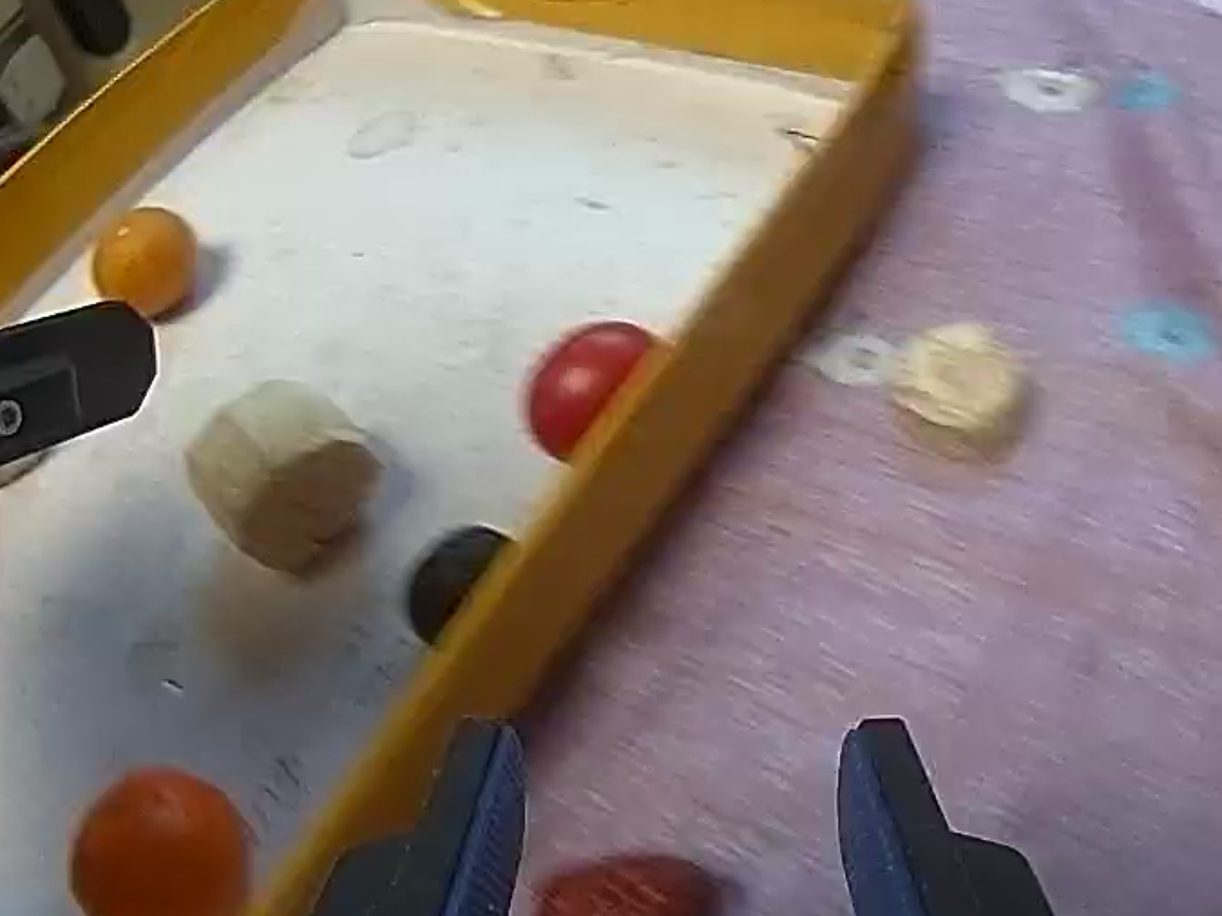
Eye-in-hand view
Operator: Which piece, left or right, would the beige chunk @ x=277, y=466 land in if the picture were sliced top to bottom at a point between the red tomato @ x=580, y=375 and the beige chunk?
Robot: left
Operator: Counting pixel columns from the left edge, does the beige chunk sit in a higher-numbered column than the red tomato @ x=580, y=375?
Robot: no
